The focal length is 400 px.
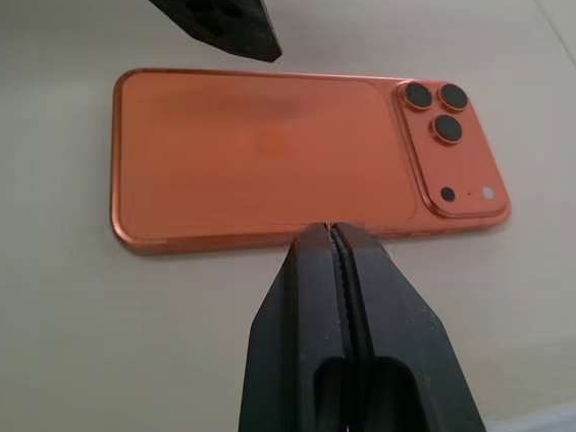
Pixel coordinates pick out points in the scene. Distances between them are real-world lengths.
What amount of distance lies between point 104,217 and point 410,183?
128 millimetres

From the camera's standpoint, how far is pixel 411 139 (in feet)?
0.623

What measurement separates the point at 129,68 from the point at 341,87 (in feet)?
0.317

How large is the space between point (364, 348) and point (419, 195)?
0.432 feet

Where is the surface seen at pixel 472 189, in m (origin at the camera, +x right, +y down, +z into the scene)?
(0.086, -0.013, 0.186)

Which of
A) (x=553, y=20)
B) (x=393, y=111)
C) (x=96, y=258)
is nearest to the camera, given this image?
(x=96, y=258)

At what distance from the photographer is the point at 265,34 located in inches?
4.99

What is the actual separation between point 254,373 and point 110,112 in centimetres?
14.4

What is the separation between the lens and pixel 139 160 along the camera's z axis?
15.3 centimetres

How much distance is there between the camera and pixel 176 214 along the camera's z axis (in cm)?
14.9

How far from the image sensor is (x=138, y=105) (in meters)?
0.160

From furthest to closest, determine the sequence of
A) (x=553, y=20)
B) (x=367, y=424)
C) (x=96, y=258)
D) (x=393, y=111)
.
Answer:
(x=553, y=20) → (x=393, y=111) → (x=96, y=258) → (x=367, y=424)

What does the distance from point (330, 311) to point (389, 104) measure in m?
0.156

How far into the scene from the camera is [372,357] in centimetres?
5.8

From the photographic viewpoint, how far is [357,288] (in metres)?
0.069

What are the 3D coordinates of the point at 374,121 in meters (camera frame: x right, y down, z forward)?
(0.041, -0.045, 0.190)

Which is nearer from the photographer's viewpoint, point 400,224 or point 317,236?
point 317,236

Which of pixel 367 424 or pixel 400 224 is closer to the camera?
pixel 367 424

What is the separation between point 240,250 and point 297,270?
8.4cm

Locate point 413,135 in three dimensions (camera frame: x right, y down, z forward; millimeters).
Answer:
(60, -39, 191)

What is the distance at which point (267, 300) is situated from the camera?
0.071m

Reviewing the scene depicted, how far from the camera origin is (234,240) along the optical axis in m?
0.152

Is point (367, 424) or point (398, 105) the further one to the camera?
point (398, 105)
